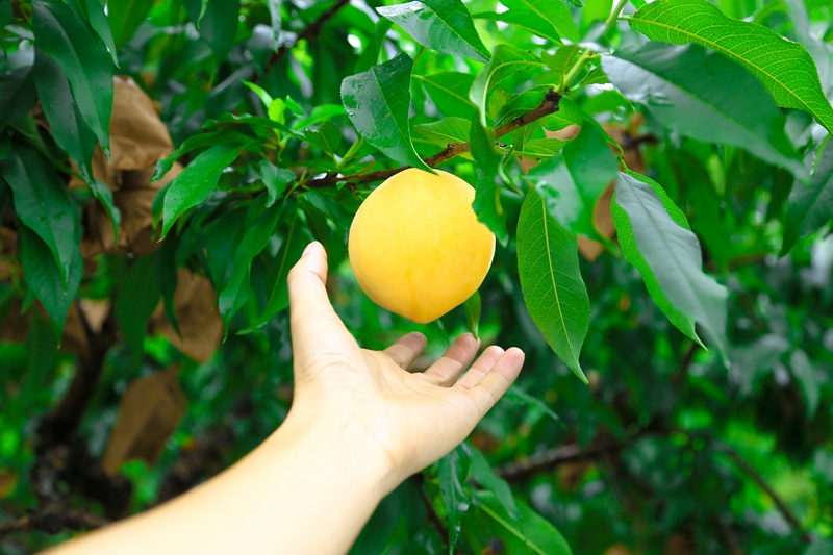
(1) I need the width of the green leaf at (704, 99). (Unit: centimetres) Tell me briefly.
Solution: Somewhere near 3.6 centimetres.
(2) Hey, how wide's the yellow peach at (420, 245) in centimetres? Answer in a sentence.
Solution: It's about 7.8 centimetres across.
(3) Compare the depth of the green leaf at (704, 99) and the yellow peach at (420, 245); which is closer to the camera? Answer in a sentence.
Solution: The green leaf is closer to the camera.
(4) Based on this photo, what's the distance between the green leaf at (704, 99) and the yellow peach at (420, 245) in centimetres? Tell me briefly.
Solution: Looks like 15.5 centimetres.
